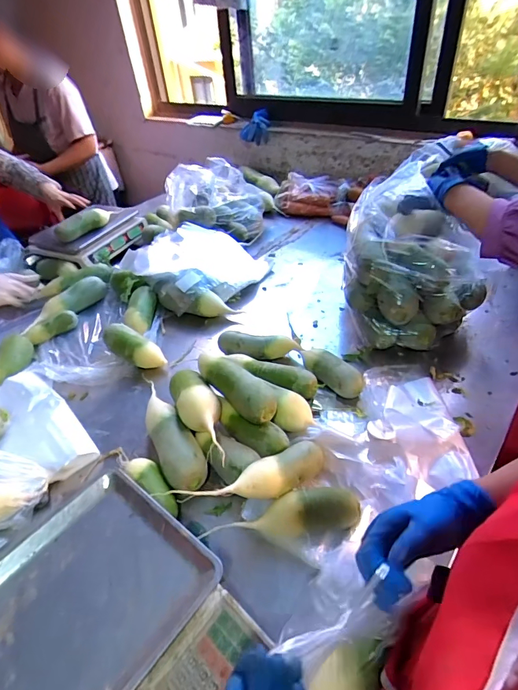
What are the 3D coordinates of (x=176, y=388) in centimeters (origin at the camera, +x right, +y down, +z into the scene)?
(-17.0, 9.0, 80.1)

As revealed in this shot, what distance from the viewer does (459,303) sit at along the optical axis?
79.3cm

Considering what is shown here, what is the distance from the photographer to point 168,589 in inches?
18.03

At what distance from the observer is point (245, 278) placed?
1219mm

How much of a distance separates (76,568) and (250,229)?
116.8cm

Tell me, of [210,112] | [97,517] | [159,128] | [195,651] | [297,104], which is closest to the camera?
[195,651]

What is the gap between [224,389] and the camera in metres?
0.691

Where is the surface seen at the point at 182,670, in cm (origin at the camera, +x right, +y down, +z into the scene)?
(-8.4, 35.6, 42.6)

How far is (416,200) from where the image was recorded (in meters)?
0.788

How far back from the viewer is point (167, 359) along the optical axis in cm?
91.6

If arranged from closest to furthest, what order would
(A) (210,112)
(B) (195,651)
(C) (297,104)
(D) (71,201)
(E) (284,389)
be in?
(B) (195,651), (E) (284,389), (D) (71,201), (C) (297,104), (A) (210,112)

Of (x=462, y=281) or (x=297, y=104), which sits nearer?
(x=462, y=281)

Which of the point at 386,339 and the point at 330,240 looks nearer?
the point at 386,339

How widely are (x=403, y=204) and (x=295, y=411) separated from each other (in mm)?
499

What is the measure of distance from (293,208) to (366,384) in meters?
1.020

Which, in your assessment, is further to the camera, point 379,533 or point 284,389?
point 284,389

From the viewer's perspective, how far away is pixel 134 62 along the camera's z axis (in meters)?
2.103

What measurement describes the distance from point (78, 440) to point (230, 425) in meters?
0.295

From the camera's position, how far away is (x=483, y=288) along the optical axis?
2.559 feet

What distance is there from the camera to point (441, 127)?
1.278 meters

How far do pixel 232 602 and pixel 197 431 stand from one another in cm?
28.2

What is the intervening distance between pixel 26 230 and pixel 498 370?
255.8 centimetres

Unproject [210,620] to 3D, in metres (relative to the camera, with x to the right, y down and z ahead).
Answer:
(-0.057, 0.323, 0.455)
